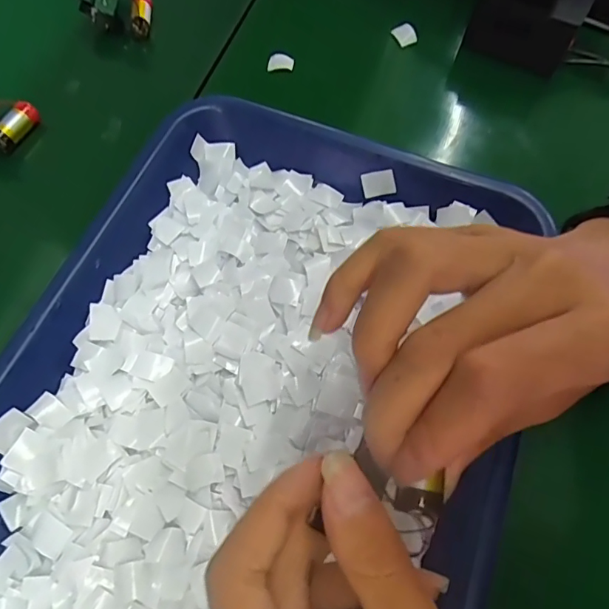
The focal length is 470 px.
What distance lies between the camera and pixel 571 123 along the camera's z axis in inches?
16.00

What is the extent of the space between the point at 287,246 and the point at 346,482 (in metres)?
0.170

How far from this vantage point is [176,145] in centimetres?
29.9

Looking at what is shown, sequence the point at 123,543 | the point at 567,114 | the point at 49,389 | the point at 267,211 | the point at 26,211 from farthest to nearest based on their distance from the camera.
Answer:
the point at 567,114 > the point at 26,211 > the point at 267,211 > the point at 49,389 > the point at 123,543

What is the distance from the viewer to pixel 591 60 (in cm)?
36.8

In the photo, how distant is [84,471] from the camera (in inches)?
9.11

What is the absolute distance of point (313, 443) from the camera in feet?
0.787

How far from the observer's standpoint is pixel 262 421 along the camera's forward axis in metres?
0.246

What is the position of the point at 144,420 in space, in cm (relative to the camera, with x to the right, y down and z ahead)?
(-8.3, 6.0, 24.4)

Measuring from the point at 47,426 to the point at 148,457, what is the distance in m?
0.054

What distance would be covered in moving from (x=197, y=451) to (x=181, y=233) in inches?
5.17

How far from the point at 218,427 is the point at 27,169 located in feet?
0.839

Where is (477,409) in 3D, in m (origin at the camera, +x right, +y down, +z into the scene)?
(0.047, 0.029, 0.129)

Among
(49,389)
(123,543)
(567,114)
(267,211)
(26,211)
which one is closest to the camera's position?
(123,543)

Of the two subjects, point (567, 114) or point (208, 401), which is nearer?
point (208, 401)

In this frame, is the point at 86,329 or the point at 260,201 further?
the point at 260,201

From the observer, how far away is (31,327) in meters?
0.238

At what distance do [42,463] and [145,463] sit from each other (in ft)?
0.162

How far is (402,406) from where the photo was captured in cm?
14.3

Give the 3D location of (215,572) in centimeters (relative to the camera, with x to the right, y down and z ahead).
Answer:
(-2.5, 7.5, 13.1)

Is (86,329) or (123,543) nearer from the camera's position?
(123,543)

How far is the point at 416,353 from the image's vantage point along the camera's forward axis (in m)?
0.139

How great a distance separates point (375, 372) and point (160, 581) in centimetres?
14.6
